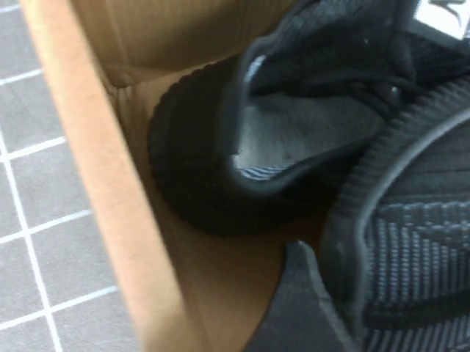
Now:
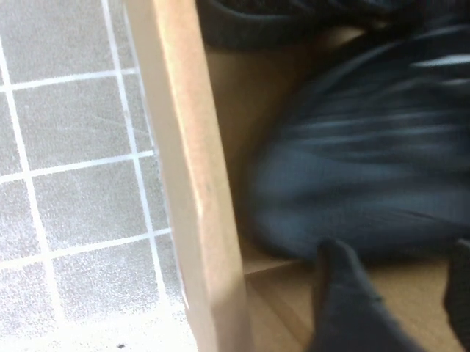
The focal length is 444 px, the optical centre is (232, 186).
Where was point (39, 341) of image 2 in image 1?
out of view
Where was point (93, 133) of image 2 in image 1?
[127, 342]
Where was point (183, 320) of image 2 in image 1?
out of view
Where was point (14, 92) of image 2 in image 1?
[52, 315]
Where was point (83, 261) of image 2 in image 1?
out of view
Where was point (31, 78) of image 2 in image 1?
[67, 299]
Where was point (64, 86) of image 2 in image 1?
[97, 300]
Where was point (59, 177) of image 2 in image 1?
out of view
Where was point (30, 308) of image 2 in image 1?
out of view
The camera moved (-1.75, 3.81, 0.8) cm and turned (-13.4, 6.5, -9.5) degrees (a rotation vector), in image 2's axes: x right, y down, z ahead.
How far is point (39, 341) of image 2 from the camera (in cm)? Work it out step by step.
Match in image 1: out of view, so can't triangulate
Estimated depth ≈ 21.5 cm
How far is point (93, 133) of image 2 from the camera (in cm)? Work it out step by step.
Match in image 1: (127, 342)
Lens distortion: small
Without the rotation = (127, 342) rotated by (13.4, -6.5, 9.5) degrees = (63, 213)
Shift in y = 213 - 133 = 80 px
Pixels from centre = 213 - 186 = 27 px
Depth = (focal length × move down - pixels from centre × move ahead) / shift = (444 × 3.81 - 27 × 0.8) / 80 = (1691.64 - 21.6) / 80 = 1670.04 / 80 = 20.9 cm
